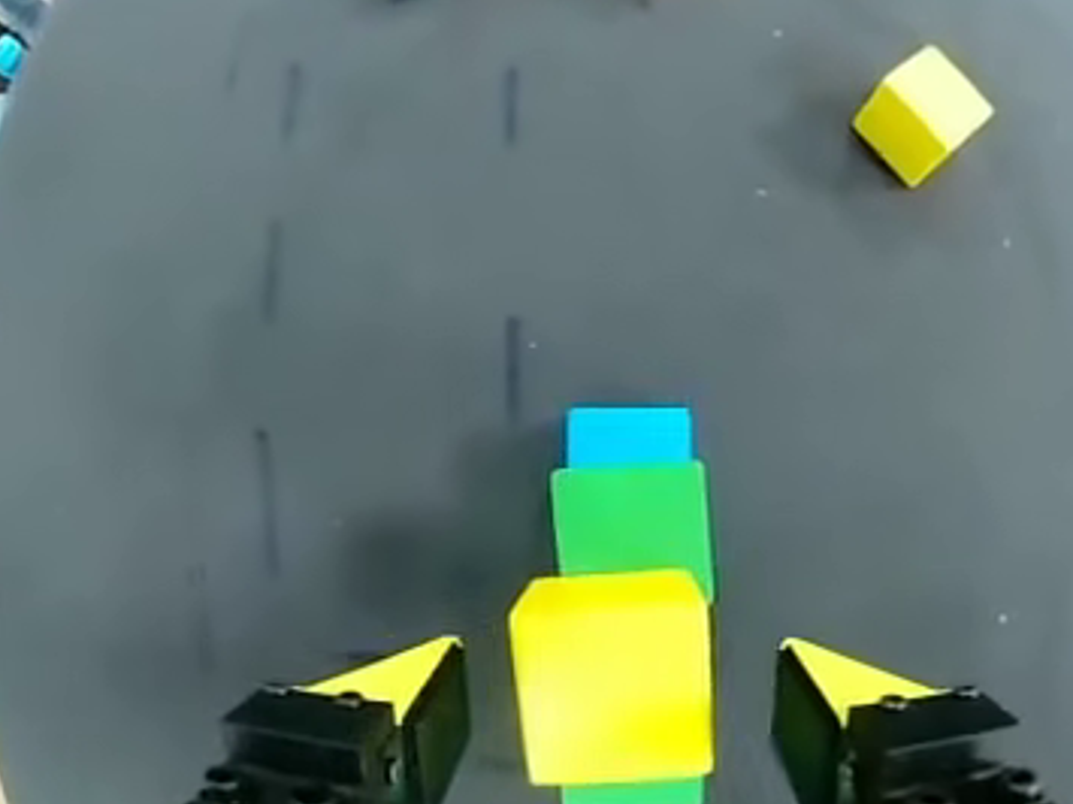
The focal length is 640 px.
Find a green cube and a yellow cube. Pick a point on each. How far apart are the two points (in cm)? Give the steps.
Green cube: at (627, 518), depth: about 12.2 cm
Yellow cube: at (612, 645), depth: about 9.2 cm
Gap in the image plane: about 1.5 cm
Depth gap = 12.2 - 9.2 = 3.0 cm
Distance = sqrt(gap in the image plane^2 + depth gap^2) = sqrt(1.5^2 + 3.0^2) = 3.4 cm
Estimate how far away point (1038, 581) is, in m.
0.181
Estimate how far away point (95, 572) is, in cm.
17.6
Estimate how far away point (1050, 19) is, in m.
0.200
